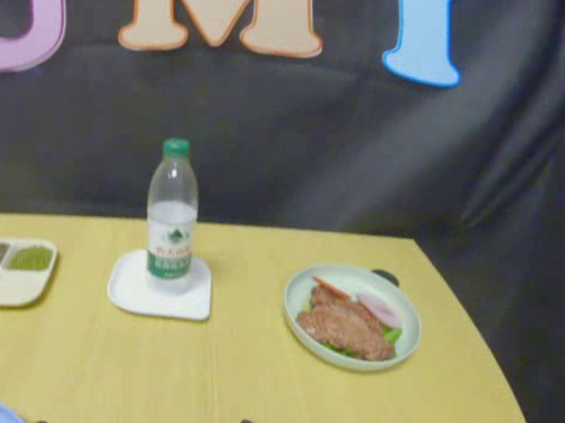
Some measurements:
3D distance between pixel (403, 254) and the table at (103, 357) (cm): 55.5
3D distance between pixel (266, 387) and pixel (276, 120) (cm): 47.3
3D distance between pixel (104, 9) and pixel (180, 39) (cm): 13.6
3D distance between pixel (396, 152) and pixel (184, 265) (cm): 44.9
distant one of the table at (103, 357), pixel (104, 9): pixel (104, 9)
